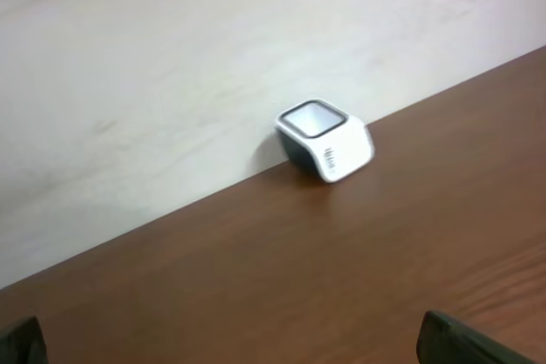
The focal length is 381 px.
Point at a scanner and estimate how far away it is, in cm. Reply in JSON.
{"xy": [323, 137], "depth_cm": 52.1}
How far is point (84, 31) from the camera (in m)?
0.53
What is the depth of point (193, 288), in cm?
44.2
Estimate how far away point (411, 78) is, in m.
0.66
